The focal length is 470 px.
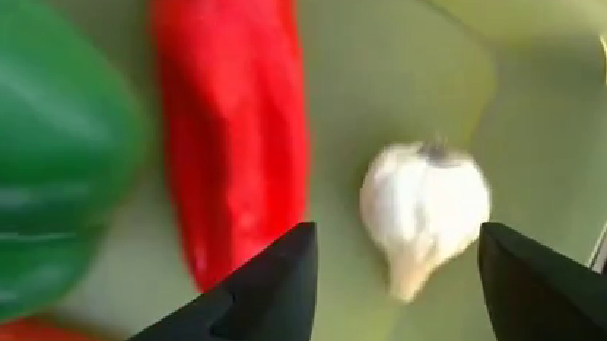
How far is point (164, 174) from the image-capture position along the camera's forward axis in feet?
0.530

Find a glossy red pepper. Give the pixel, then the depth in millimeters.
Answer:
(225, 83), 129 millimeters

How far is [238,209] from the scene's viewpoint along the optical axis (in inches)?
5.48

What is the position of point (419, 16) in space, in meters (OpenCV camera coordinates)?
(0.044, -0.058, 0.174)

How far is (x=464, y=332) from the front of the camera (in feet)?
0.553

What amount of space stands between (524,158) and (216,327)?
146 mm

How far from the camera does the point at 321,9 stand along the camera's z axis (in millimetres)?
164

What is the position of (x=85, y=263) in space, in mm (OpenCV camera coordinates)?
(-45, 20, 107)

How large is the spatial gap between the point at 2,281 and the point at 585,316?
0.330ft

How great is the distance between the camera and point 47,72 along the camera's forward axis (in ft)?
0.294

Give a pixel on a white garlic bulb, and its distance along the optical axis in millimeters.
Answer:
(425, 213), 166 millimeters

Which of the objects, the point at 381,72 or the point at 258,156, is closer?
the point at 258,156

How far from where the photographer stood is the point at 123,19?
150 mm

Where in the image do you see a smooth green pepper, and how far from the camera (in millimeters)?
(3,156), 87 millimeters

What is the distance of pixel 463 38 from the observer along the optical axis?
0.180 meters

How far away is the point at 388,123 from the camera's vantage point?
17.9cm

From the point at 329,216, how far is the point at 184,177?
59 millimetres

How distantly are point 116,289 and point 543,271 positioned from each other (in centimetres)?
13.7

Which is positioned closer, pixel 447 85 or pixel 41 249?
pixel 41 249

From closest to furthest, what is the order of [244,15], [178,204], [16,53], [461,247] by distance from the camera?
1. [16,53]
2. [244,15]
3. [178,204]
4. [461,247]
